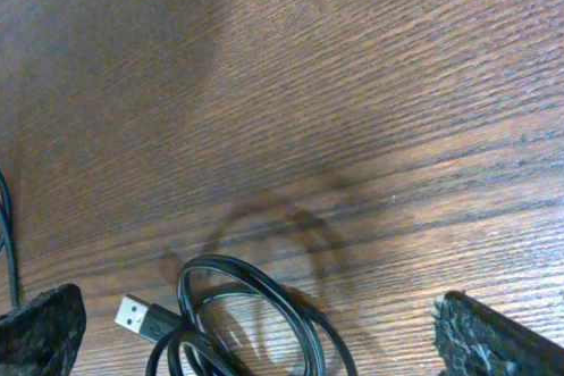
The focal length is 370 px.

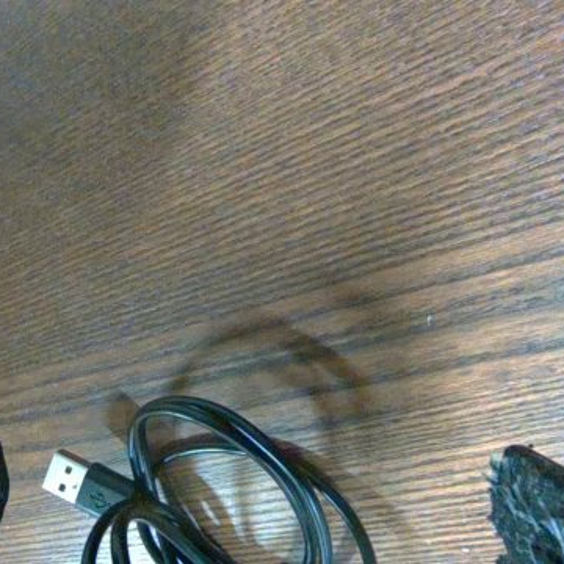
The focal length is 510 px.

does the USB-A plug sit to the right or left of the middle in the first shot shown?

left

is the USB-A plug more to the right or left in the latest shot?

left

